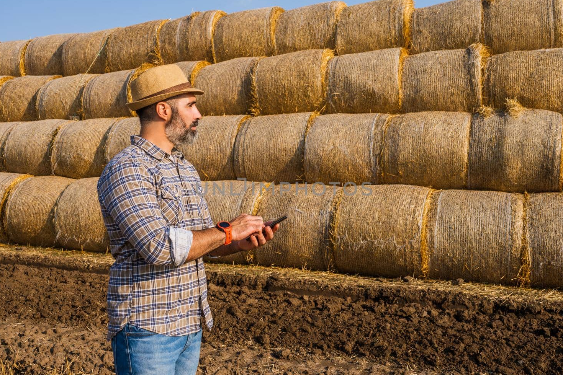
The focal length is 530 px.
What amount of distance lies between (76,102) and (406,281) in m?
5.79

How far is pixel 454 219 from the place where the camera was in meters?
5.11

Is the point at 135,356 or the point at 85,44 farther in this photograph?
the point at 85,44

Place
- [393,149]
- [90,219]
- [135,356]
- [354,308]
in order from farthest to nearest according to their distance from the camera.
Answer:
1. [90,219]
2. [393,149]
3. [354,308]
4. [135,356]

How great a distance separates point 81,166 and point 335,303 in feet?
14.5

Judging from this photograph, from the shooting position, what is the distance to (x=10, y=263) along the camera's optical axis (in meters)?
6.95

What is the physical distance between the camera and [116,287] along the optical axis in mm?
2287

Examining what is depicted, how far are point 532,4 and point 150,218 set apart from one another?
5.32m

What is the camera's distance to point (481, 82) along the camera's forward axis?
5674 millimetres

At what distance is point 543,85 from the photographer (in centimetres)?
540

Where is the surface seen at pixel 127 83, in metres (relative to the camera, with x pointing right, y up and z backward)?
(-2.22, 1.49, -7.69)

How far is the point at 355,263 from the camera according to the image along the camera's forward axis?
5.52 meters

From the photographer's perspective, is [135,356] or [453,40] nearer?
[135,356]

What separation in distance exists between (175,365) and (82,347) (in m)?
2.15

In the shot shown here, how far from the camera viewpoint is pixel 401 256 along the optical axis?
17.2 feet

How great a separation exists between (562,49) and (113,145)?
17.9 ft

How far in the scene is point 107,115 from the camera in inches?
311

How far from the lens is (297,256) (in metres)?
5.78

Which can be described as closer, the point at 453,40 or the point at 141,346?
the point at 141,346

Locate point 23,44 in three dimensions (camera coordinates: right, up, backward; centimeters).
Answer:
(-464, 257, -962)

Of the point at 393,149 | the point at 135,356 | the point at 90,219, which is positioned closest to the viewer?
the point at 135,356

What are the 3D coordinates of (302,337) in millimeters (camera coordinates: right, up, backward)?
(173, -1218, -4333)

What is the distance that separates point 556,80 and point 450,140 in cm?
120
